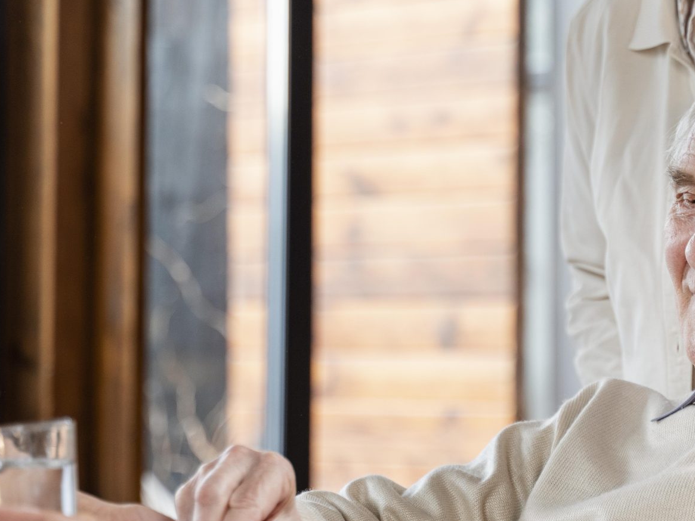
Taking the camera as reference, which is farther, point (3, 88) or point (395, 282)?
point (395, 282)

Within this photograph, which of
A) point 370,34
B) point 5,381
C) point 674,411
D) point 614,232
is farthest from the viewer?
point 370,34

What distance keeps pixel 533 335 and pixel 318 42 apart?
1202mm

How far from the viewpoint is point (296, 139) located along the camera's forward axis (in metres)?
3.78

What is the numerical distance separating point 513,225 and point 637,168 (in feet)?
8.22

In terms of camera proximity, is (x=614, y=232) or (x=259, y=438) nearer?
(x=614, y=232)

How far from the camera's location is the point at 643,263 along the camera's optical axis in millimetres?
2000

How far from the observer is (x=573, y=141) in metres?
2.25

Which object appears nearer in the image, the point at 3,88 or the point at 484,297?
the point at 3,88

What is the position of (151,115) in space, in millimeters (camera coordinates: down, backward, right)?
(-360, -3688, -482)

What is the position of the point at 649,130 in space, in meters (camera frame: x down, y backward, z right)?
(-0.18, -2.01, 0.42)

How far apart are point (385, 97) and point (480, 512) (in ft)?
8.96

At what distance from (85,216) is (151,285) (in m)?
0.33

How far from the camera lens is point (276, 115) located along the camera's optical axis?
3.79 metres

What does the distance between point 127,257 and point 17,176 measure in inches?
12.3

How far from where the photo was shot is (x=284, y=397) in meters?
3.80

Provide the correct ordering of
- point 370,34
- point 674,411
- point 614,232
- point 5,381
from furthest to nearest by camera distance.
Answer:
point 370,34 > point 5,381 > point 614,232 > point 674,411

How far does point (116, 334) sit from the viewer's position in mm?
3423

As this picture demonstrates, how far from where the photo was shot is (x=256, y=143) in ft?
12.6

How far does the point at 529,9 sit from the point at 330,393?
1.36 metres

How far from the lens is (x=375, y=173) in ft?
14.1

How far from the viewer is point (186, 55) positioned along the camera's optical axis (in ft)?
12.4

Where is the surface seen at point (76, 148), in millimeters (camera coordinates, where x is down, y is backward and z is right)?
(-255, -3411, -616)
